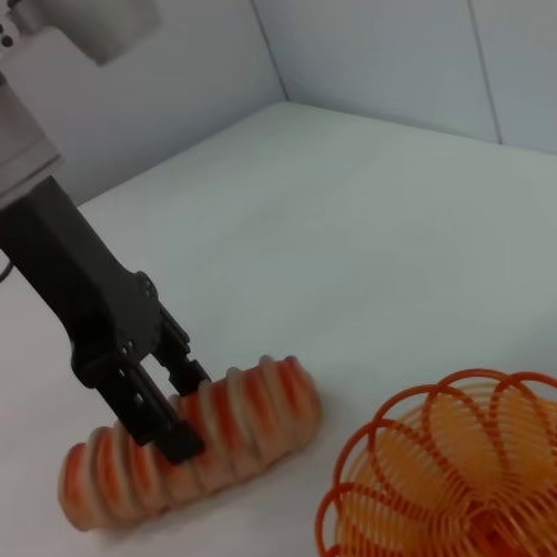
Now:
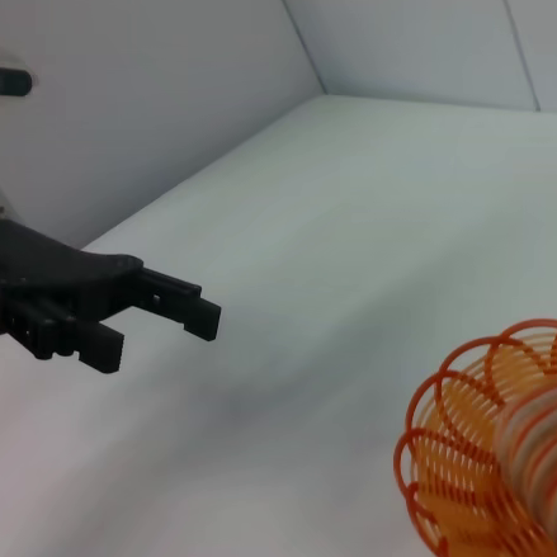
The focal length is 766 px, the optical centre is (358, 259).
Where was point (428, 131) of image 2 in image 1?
[388, 151]
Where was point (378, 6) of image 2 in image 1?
[349, 20]
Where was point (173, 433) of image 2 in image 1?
hidden
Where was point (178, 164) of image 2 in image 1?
[131, 158]
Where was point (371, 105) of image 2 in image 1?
[334, 118]
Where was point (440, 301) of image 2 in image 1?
[385, 333]
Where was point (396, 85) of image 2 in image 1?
[361, 100]
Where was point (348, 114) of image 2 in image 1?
[310, 125]
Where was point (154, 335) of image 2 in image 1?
hidden
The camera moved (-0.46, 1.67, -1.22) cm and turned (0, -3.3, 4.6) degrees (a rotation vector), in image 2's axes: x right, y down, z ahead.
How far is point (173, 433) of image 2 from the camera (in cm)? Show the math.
Same point in image 1: hidden, so can't triangulate
Estimated depth: about 49.3 cm
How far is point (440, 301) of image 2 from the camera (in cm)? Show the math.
Same point in image 1: (385, 333)
Lens distortion: small
Corrected for the turn = (385, 333) rotated by (0, 3.3, -4.6) degrees = (435, 329)
Disparity in y = 329 - 301 = 28 px
Pixels from centre = 329 - 259 = 70 px
Depth = (focal length * move down - pixels from centre * move ahead) / disparity = (766 * 1.67 - 70 * (-1.22)) / 28 = (1279.22 - (-85.4)) / 28 = 1364.62 / 28 = 48.7 cm
